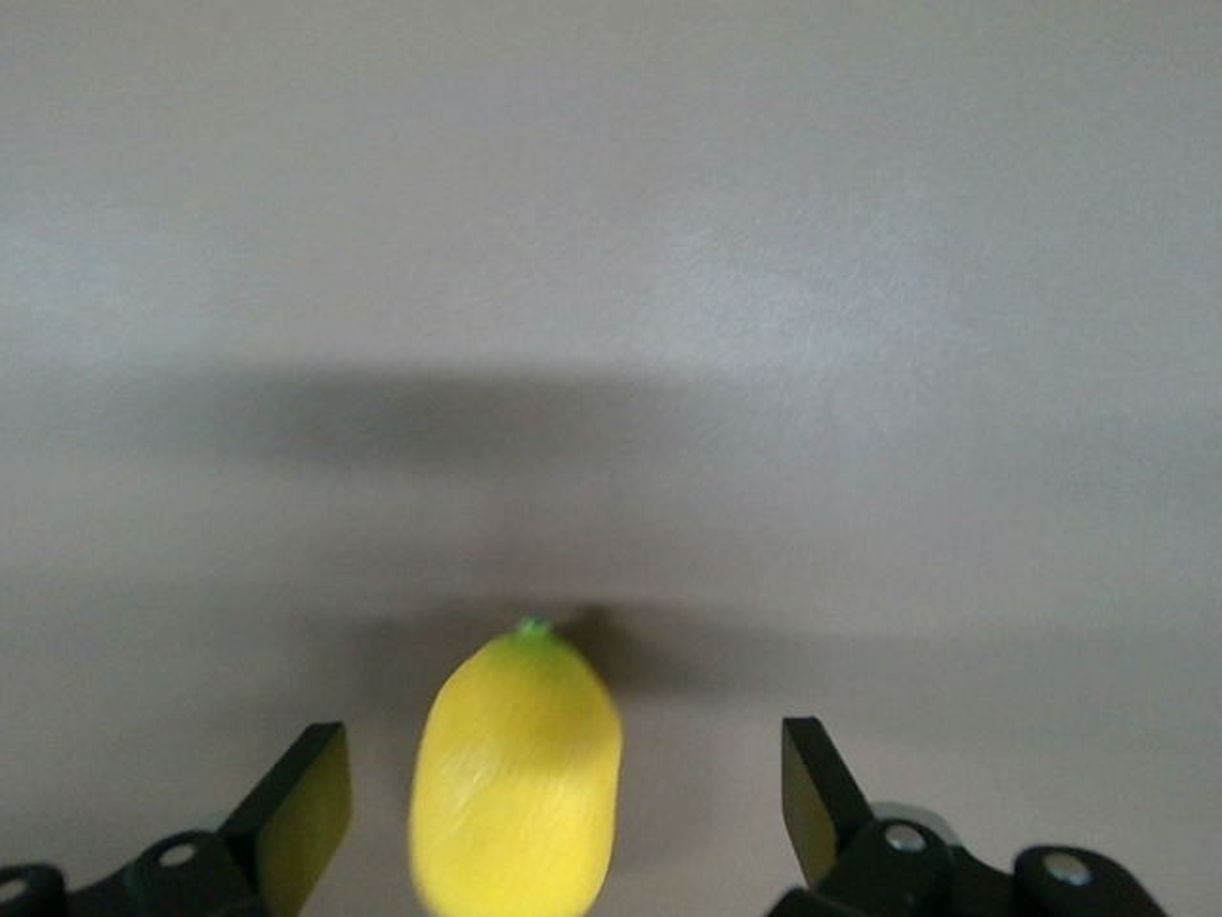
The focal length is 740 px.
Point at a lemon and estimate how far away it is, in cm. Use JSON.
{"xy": [510, 822], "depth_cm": 18.8}
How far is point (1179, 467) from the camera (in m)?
0.230
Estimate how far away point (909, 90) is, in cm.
21.8
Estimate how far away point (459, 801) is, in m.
0.189
